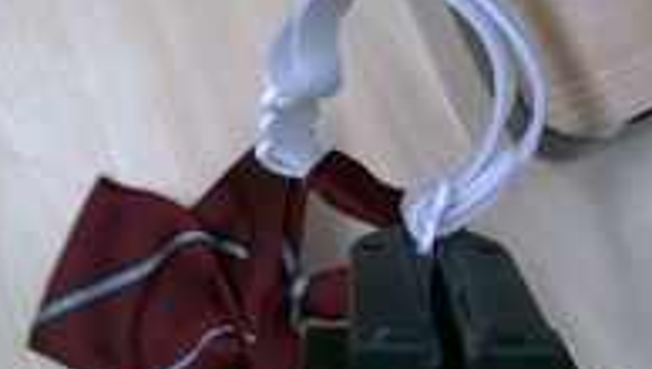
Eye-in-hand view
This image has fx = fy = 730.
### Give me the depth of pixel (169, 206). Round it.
23 centimeters

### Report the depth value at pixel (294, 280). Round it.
22 centimeters

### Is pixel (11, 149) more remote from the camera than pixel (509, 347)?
Yes

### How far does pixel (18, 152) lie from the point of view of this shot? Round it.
25 centimeters

